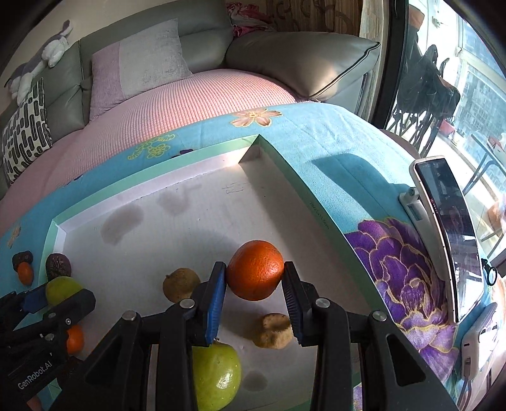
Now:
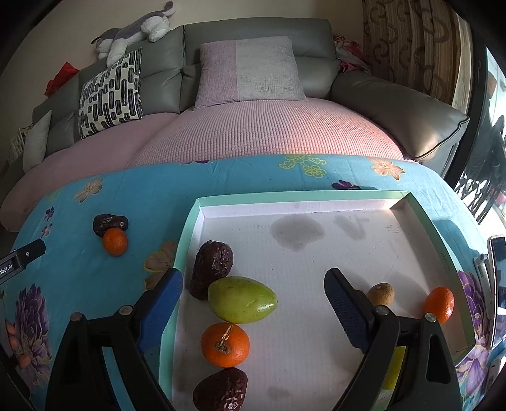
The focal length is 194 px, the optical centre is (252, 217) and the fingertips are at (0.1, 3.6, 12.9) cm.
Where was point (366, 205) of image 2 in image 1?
[199, 170]
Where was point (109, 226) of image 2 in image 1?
[19, 262]
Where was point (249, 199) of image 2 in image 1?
[85, 205]
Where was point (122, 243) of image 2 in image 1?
[28, 274]
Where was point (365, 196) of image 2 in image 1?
[194, 158]
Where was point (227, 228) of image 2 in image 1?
[76, 238]
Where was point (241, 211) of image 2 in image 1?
[84, 219]
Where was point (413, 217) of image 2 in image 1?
[270, 165]
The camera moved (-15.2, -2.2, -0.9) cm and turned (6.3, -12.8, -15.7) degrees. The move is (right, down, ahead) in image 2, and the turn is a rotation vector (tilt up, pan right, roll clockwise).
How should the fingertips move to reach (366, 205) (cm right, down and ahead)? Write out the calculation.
Same point in image 1: (199, 170)
Lens distortion: too large to triangulate
Depth by eye ≈ 22.6 cm
Right of the camera ≈ 15.1 cm
Down from the camera ≈ -1.5 cm
Offset = (right, down, depth) − fingertips = (15.1, -1.5, 22.6) − (0.1, 3.6, 12.9) = (15.0, -5.1, 9.7) cm
Is that point where the fingertips would close? no
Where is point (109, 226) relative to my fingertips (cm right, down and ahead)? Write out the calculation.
Same point in image 1: (19, 262)
Lens distortion: too large to triangulate
Depth by eye ≈ 20.7 cm
Right of the camera ≈ -19.0 cm
Down from the camera ≈ 1.2 cm
Offset = (right, down, depth) − fingertips = (-19.0, 1.2, 20.7) − (0.1, 3.6, 12.9) = (-19.1, -2.4, 7.8) cm
Is that point where the fingertips would close? no
